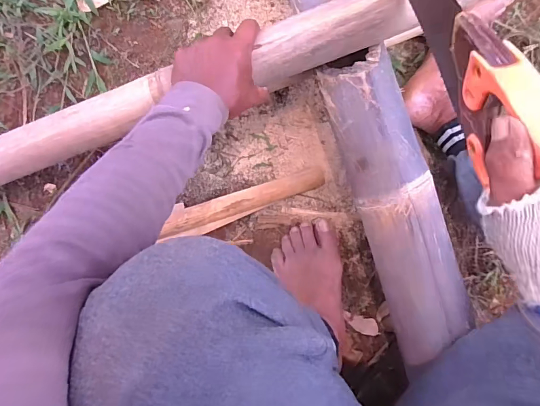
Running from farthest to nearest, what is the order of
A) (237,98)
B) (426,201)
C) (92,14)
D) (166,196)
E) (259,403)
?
(92,14), (426,201), (237,98), (166,196), (259,403)

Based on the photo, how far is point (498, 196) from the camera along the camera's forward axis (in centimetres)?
26.7

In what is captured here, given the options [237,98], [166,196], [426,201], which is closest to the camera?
[166,196]

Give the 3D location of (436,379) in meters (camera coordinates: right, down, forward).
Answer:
(0.189, 0.198, 0.482)

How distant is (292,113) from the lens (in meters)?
0.60

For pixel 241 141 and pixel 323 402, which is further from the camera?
pixel 241 141

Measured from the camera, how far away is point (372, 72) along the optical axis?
0.46 metres

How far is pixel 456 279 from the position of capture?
1.611ft

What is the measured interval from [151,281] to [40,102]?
20.15 inches

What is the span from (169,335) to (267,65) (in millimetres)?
327

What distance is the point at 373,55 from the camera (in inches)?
18.02

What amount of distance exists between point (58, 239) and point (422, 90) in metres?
0.51

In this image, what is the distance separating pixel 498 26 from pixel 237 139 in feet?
1.49

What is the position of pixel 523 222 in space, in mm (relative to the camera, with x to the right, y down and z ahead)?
(161, 10, 256)

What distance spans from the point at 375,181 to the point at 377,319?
23.8 centimetres

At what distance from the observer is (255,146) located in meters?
0.60

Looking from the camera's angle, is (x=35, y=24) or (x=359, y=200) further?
(x=35, y=24)

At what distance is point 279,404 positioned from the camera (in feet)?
0.80

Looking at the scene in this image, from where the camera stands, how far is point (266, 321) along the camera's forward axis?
0.860ft

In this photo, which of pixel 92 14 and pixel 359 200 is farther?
pixel 92 14

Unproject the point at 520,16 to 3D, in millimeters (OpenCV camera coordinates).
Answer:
(402, -302, 600)

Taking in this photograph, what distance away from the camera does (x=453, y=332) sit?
1.626ft

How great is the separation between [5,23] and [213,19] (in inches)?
13.57
